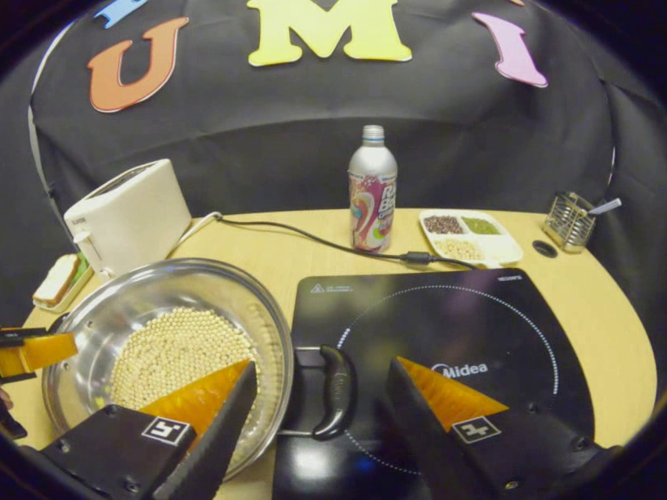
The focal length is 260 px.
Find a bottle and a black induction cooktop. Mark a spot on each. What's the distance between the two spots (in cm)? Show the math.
Bottle: at (372, 189), depth ≈ 31.7 cm
Black induction cooktop: at (447, 323), depth ≈ 21.5 cm
Offset across the image ≈ 17.7 cm
Depth offset = 31.7 - 21.5 = 10.2 cm
Total distance = √(offset across the image² + depth offset²) = √(17.7² + 10.2²) = 20.4 cm
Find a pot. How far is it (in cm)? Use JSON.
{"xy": [153, 292], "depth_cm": 26.0}
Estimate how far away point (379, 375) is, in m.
0.183
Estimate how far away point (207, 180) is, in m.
0.553
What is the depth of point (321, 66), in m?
0.392
